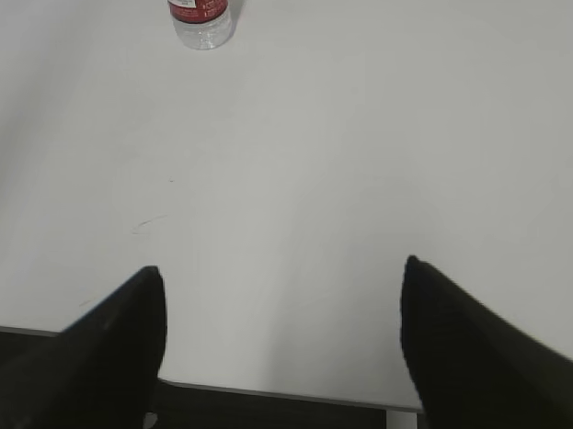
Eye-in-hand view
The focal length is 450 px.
1. What is the direct line distance between the surface at (114, 342) and the surface at (189, 370)?
A) 9.8 inches B) 19.7 inches C) 6.9 inches D) 13.9 inches
A
2. Kindly provide the distance between the surface at (496, 335) and the surface at (498, 313).
A) 11.0 inches B) 5.2 inches
A
3. How much distance separates the camera from the surface at (322, 34)?
A) 83.4 inches B) 19.6 inches C) 40.5 inches
B
4. The surface at (564, 267) and the surface at (322, 34): distance?
A) 13.1 inches B) 3.7 inches C) 24.5 inches D) 7.0 inches
A
5. Nearer to camera: the surface at (114, 342), or the surface at (81, 257)?
A) the surface at (81, 257) B) the surface at (114, 342)
B
6. What depth would a depth sensor at the camera report for the surface at (564, 267)?
A) 13.7 inches B) 19.9 inches
A
7. Which is closest to the camera between the surface at (189, 370) and the surface at (496, 335)?
A) the surface at (496, 335) B) the surface at (189, 370)
A
